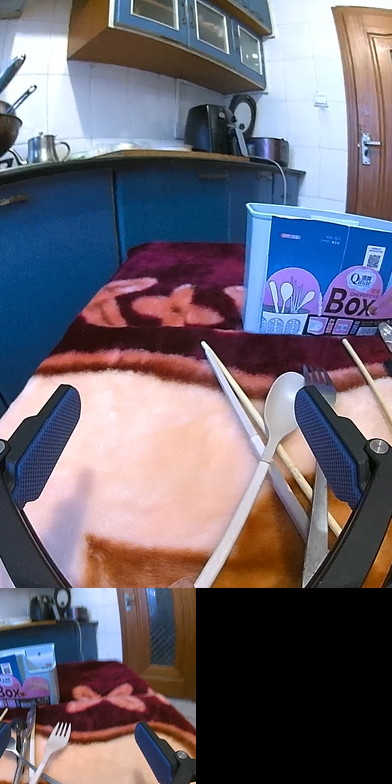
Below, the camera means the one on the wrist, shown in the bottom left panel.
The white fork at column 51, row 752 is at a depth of 6.4 in.
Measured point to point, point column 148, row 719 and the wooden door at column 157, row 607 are 52.9 in apart.
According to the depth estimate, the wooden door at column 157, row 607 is 47.2 in from the camera.
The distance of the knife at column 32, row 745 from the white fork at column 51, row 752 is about 1.1 in.
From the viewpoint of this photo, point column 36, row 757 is 6.0 in away.
